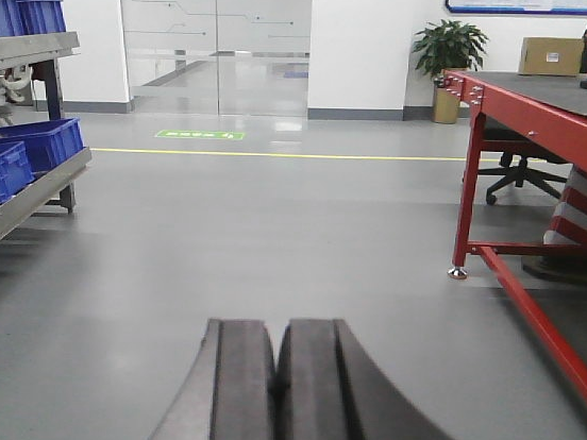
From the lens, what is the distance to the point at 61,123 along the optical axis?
8.180ft

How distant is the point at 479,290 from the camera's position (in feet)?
6.801

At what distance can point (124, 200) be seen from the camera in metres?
2.934

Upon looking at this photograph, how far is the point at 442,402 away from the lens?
148.5cm

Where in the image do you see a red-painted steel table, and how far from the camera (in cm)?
(532,96), 162.0 cm

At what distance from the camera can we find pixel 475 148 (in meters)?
2.008

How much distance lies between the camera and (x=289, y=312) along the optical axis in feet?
6.133

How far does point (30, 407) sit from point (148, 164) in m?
2.415

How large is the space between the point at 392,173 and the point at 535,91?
179.7 cm

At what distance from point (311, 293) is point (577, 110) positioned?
108.1 centimetres

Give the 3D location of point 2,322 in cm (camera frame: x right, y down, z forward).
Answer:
(-99.1, 35.0, 177.3)

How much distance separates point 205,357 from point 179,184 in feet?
10.499

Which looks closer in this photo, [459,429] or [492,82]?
[459,429]

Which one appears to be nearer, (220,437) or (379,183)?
(220,437)

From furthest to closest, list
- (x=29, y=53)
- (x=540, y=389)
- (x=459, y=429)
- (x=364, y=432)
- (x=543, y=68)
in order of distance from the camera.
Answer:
(x=543, y=68)
(x=29, y=53)
(x=540, y=389)
(x=459, y=429)
(x=364, y=432)

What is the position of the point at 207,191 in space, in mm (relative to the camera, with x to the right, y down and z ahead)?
(-510, -167, 3102)

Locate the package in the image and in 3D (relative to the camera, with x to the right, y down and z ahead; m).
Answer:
(550,56), at (1.071, -0.684, 2.241)

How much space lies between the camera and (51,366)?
1.571 meters

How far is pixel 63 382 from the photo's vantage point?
59.38 inches
